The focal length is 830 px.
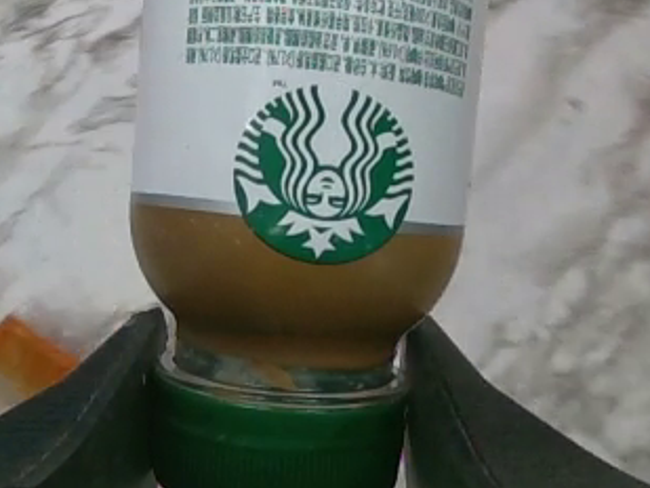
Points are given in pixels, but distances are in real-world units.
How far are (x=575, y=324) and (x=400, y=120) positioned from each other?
1.028 ft

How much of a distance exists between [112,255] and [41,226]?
4.4 cm

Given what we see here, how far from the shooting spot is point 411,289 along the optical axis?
11.6cm

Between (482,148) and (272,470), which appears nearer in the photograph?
(272,470)

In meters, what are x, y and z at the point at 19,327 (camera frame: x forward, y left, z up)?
(0.380, 0.141, -0.038)

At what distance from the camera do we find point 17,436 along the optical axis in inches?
3.54

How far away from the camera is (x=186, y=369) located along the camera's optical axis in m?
0.12

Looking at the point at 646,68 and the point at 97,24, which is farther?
the point at 97,24

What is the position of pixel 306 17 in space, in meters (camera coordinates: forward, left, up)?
(0.106, 0.002, 0.029)

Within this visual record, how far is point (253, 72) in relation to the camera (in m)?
0.11

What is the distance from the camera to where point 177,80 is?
0.11 m

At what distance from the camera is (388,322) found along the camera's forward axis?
117mm

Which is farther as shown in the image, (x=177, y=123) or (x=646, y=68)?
(x=646, y=68)

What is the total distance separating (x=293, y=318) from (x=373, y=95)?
32 millimetres

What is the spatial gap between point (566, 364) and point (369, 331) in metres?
0.30

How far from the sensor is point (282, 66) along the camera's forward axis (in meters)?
0.11

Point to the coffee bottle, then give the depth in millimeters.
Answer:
(312, 30), 106 millimeters

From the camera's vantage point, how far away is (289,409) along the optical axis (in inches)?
4.48
